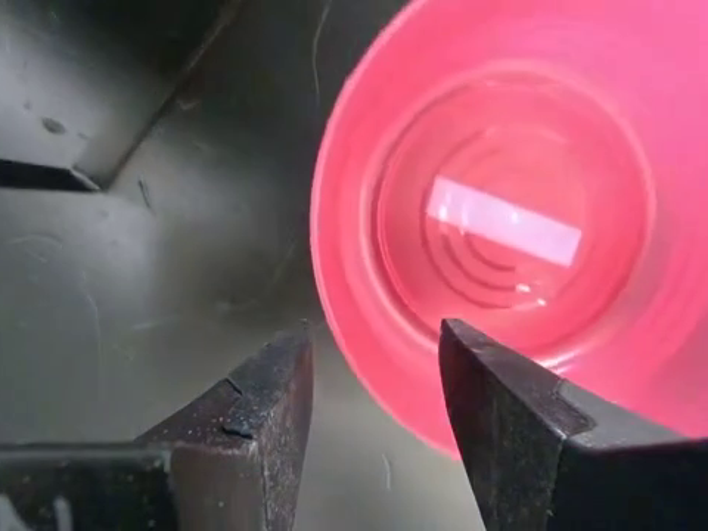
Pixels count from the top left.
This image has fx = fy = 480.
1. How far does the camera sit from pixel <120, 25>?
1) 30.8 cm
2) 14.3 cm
2)
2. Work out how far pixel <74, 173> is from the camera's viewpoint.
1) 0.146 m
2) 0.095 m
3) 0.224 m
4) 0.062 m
1)
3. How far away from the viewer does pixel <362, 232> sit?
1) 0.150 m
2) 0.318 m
1)
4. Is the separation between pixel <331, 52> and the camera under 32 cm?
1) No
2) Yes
2)
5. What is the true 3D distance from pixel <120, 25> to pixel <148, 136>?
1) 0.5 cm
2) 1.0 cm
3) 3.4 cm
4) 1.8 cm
3)
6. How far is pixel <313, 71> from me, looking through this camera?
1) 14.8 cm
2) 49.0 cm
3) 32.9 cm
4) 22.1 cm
1)
